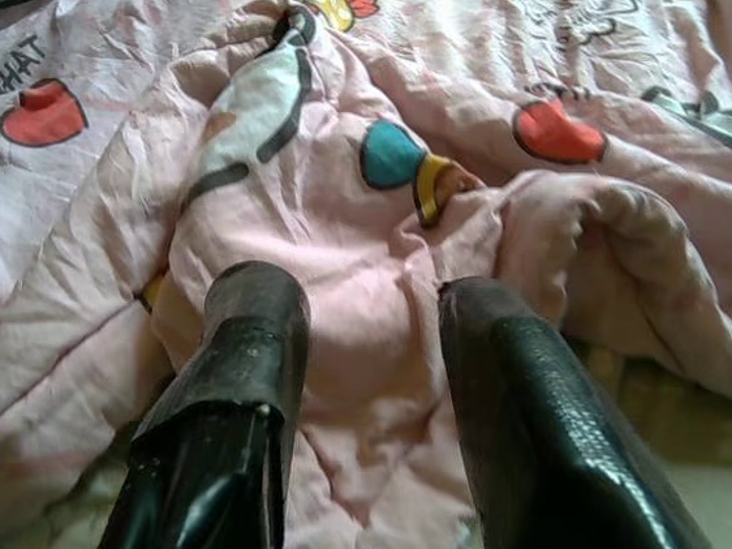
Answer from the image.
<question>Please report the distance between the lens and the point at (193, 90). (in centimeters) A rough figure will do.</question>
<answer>36 centimeters</answer>
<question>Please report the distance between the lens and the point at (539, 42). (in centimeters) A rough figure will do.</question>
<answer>52 centimeters</answer>
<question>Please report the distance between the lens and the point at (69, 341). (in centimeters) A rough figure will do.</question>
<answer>29 centimeters</answer>
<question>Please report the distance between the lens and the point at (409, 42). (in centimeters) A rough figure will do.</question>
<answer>51 centimeters</answer>
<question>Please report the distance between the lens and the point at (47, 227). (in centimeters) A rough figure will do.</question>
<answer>37 centimeters</answer>
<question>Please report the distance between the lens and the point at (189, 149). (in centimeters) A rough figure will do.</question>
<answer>33 centimeters</answer>
